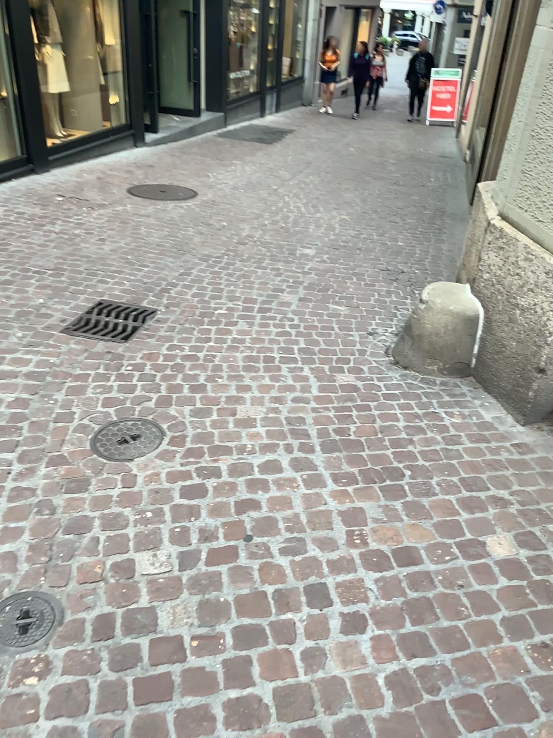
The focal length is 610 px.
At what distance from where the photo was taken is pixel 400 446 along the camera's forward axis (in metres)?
2.51

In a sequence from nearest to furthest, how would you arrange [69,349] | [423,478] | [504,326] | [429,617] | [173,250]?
[429,617], [423,478], [504,326], [69,349], [173,250]

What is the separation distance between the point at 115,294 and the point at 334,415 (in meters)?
1.88

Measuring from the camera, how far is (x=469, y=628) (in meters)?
1.73

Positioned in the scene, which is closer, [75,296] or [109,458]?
[109,458]

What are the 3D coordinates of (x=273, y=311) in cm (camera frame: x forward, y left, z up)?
(378, 1, 31)

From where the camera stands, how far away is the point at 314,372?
3076 millimetres

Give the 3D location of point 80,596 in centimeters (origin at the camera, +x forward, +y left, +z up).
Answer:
(179, 57, -69)

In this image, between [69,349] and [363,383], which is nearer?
[363,383]

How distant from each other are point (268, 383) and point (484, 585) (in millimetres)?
1406

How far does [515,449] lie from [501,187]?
119 centimetres

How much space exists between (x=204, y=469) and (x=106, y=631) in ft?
2.50

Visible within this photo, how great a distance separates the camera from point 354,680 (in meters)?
1.58

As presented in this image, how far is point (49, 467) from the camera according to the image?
2.34 m

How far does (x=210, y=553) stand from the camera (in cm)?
196

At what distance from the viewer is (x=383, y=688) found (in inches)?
61.7

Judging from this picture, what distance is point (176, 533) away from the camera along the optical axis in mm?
2039

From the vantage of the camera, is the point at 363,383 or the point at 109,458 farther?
the point at 363,383

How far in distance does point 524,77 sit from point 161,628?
8.56ft

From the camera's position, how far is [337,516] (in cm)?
214

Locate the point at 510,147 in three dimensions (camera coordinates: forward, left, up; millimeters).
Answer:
(2750, -1054, 961)

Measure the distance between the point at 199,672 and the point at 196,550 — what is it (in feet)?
1.43

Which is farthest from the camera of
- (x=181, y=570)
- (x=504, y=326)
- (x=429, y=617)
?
(x=504, y=326)
